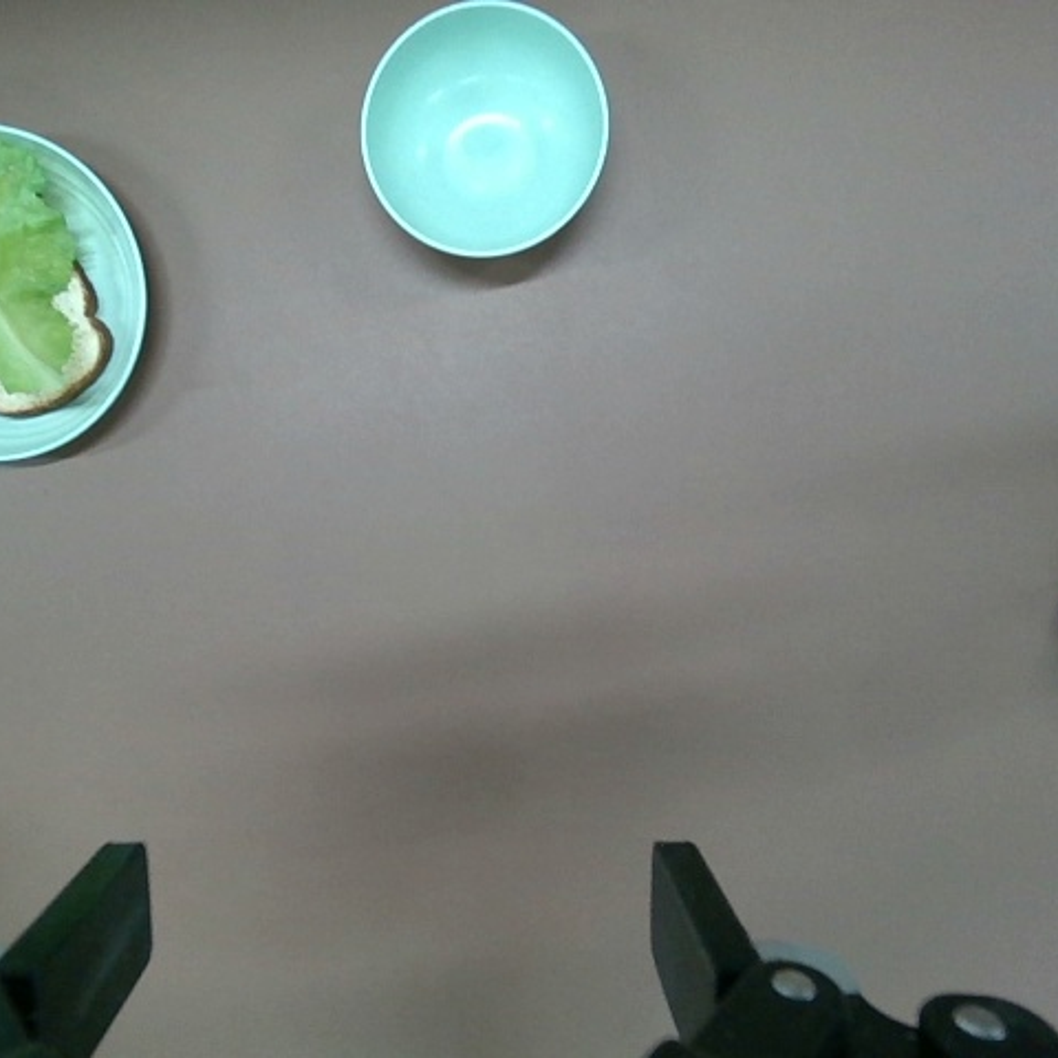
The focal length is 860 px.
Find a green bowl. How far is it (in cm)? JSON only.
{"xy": [486, 98], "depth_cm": 49.1}
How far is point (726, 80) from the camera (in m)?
0.49
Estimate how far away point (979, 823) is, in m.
0.55
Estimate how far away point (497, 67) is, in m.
0.48
